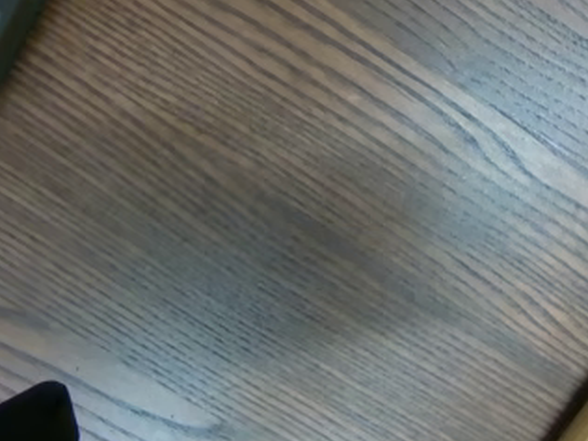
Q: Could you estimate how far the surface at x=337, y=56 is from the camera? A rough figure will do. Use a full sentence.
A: The camera is separated from the surface at x=337, y=56 by 22 cm.
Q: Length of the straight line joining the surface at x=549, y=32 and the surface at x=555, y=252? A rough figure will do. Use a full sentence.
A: The vector from the surface at x=549, y=32 to the surface at x=555, y=252 has a length of 8 cm.
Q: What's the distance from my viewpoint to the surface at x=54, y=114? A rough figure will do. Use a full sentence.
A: The surface at x=54, y=114 has a depth from the camera of 24 cm.
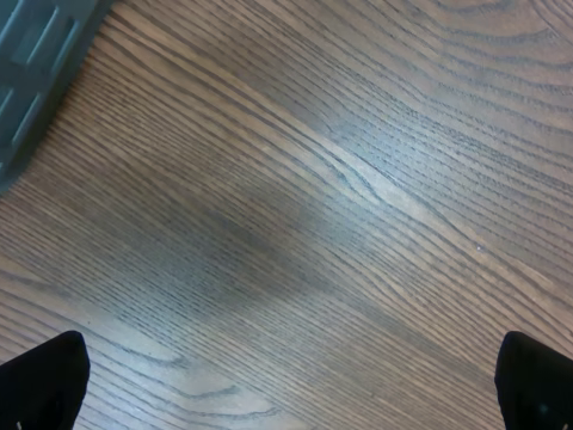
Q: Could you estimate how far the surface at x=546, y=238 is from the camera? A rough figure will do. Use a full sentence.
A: The camera is separated from the surface at x=546, y=238 by 24 cm.
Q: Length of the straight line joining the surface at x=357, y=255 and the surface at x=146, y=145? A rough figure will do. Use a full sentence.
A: The vector from the surface at x=357, y=255 to the surface at x=146, y=145 has a length of 14 cm.
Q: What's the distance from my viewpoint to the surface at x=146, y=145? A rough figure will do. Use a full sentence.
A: The surface at x=146, y=145 has a depth from the camera of 22 cm.
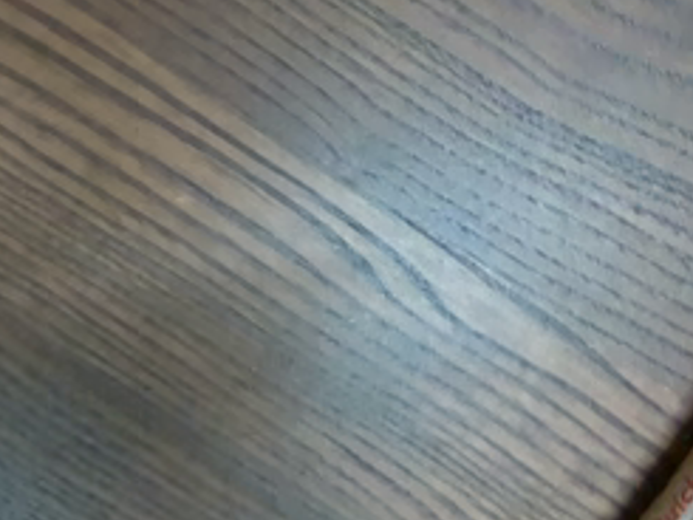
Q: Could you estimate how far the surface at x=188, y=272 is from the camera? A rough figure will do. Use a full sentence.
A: The camera is separated from the surface at x=188, y=272 by 23 cm.
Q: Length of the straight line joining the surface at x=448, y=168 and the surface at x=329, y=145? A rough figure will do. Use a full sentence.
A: The vector from the surface at x=448, y=168 to the surface at x=329, y=145 has a length of 3 cm.
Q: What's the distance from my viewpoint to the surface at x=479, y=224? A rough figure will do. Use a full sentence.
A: The surface at x=479, y=224 has a depth from the camera of 24 cm.
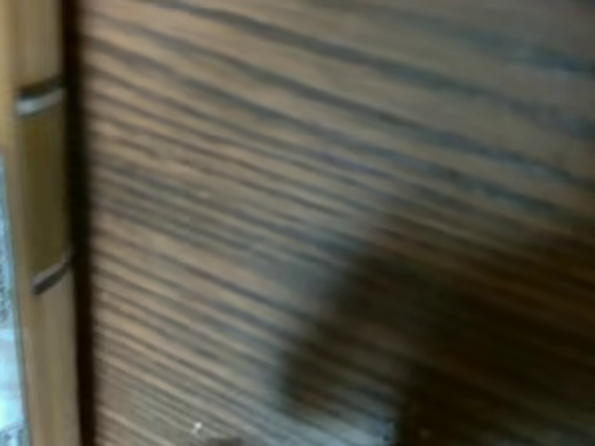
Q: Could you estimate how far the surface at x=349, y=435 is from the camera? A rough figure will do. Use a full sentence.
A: The camera is separated from the surface at x=349, y=435 by 10 cm.
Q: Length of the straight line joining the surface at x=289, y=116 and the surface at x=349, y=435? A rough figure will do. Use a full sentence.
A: The vector from the surface at x=289, y=116 to the surface at x=349, y=435 has a length of 5 cm.
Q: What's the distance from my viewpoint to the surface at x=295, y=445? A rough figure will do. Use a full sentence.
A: The surface at x=295, y=445 has a depth from the camera of 11 cm.
